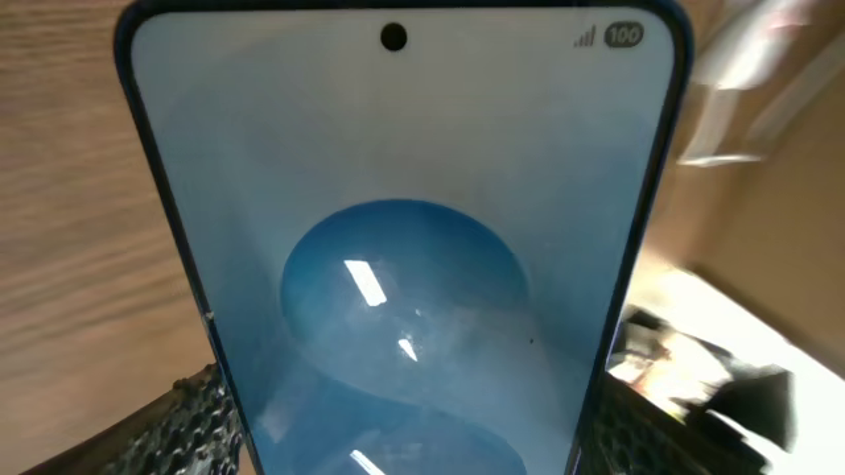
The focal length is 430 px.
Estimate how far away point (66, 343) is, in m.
0.152
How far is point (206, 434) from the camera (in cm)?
8.0
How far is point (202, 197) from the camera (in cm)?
6.7
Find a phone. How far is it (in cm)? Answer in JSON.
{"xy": [405, 147], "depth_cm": 6.2}
